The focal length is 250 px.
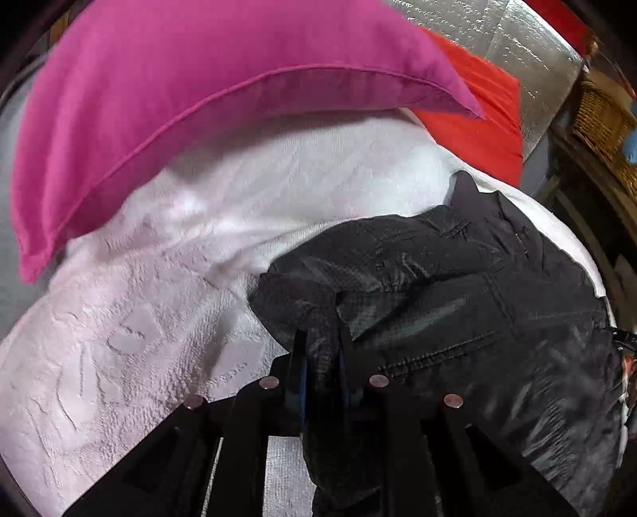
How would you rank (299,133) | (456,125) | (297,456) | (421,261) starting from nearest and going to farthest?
(297,456), (421,261), (299,133), (456,125)

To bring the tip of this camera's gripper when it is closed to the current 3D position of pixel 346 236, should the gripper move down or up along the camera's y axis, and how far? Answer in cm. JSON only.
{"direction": "up", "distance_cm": 5.9}

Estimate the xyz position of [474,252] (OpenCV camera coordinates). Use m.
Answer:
(0.135, -0.017, 0.179)

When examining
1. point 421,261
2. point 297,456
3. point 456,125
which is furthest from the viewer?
point 456,125

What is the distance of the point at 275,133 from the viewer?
0.19 metres

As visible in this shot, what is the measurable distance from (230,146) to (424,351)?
222 millimetres

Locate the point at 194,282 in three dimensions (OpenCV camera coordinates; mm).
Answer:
(-85, 7, 149)

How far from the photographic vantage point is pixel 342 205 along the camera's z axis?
0.706 ft

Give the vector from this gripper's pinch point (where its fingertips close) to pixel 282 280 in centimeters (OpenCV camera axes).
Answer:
(-2.0, -3.0, 0.5)

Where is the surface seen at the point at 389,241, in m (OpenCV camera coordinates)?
(0.049, -0.021, 0.163)

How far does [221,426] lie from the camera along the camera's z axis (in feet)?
0.21

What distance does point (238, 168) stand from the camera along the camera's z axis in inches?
7.77

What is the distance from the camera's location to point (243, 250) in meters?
0.17

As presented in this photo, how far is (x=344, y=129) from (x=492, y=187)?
294 mm

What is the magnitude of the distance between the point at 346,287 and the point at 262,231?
87 mm

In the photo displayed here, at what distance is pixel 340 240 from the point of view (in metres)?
0.16

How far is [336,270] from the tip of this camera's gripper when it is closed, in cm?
3.9

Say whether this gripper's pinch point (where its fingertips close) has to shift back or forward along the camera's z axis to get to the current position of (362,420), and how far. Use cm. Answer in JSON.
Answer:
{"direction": "back", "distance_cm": 6.5}

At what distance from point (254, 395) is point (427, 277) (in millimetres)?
129

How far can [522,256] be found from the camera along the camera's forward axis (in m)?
0.19

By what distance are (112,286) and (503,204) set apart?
1.439ft

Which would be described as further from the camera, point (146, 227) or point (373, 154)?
point (373, 154)

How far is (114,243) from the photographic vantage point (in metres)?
0.16

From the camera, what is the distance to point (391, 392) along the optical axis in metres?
0.07

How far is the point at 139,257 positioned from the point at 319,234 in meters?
0.14

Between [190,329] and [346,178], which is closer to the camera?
[190,329]

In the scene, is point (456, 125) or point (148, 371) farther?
point (456, 125)
